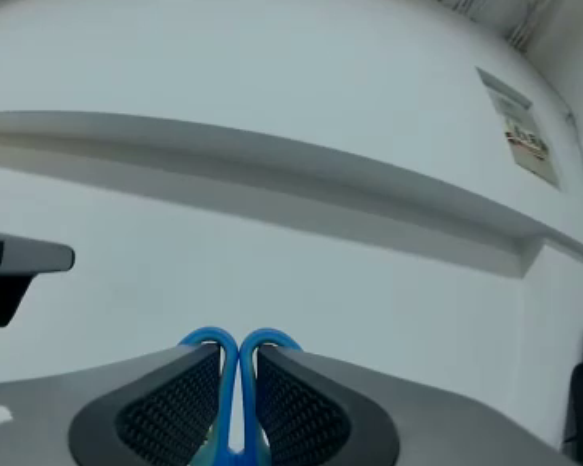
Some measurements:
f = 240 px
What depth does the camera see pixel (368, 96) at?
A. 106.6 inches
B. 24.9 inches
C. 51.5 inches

B

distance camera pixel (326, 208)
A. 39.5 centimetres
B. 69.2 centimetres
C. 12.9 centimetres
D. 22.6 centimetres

B

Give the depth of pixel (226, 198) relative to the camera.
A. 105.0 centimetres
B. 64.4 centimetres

B

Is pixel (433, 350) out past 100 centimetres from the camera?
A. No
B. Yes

A

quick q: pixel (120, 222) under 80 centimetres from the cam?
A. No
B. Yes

B

